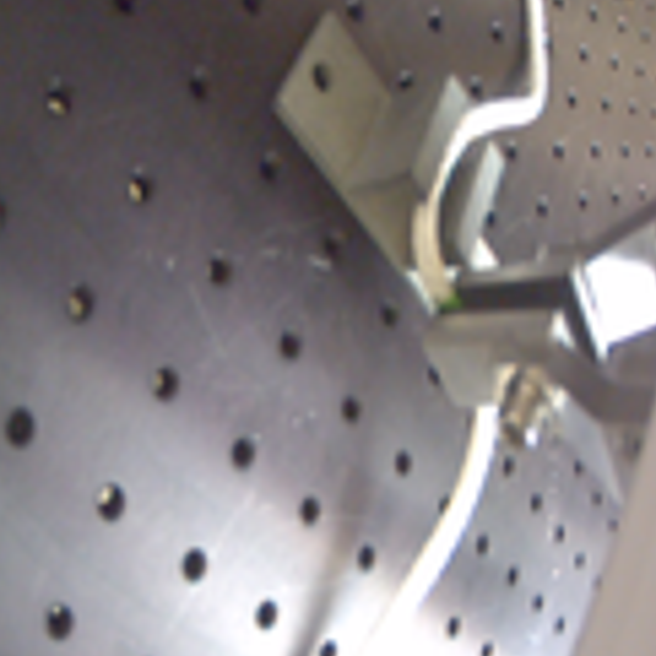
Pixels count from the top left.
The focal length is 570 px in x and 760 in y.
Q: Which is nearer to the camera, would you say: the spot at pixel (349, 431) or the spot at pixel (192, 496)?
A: the spot at pixel (192, 496)
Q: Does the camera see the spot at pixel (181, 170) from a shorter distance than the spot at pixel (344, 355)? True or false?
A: true
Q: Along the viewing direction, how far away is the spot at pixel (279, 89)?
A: 14 cm
